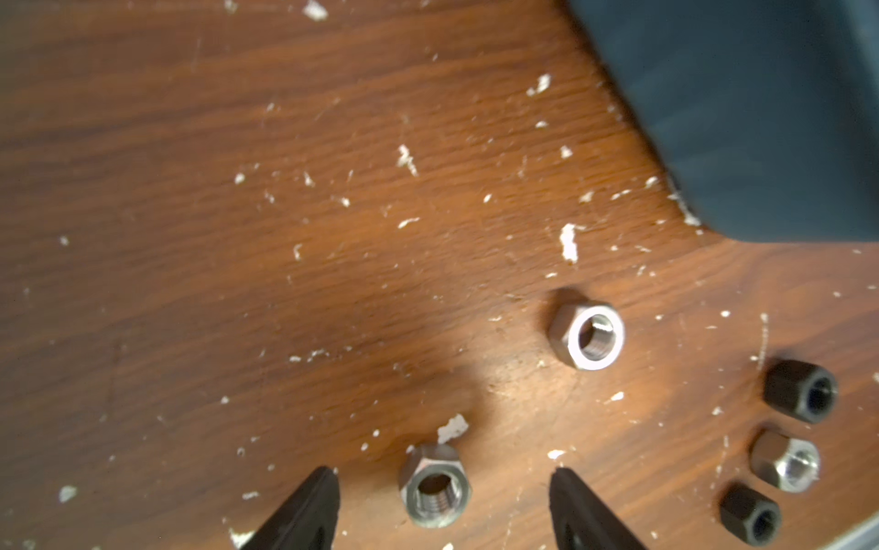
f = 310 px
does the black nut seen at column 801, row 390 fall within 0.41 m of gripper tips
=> Yes.
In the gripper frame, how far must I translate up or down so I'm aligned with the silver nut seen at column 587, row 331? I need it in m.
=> 0.020 up
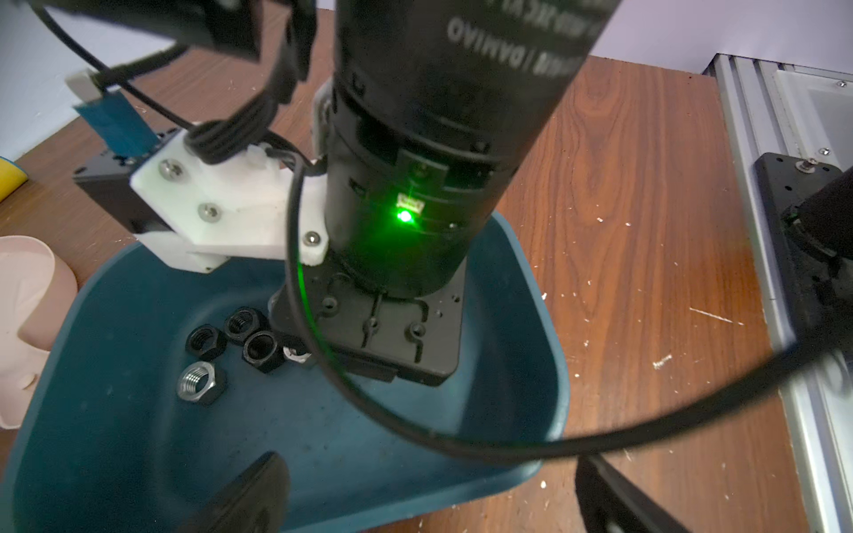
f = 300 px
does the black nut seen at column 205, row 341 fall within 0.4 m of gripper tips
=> Yes.
